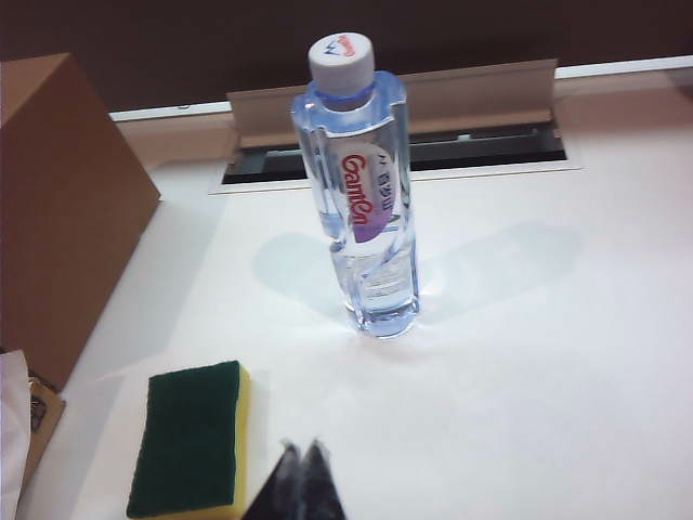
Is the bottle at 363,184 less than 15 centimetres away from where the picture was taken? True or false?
false

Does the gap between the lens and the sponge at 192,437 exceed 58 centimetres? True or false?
false

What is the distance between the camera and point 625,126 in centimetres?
roughly 52.1 centimetres

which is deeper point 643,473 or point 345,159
point 643,473

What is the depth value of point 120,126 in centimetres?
roughly 67.3 centimetres

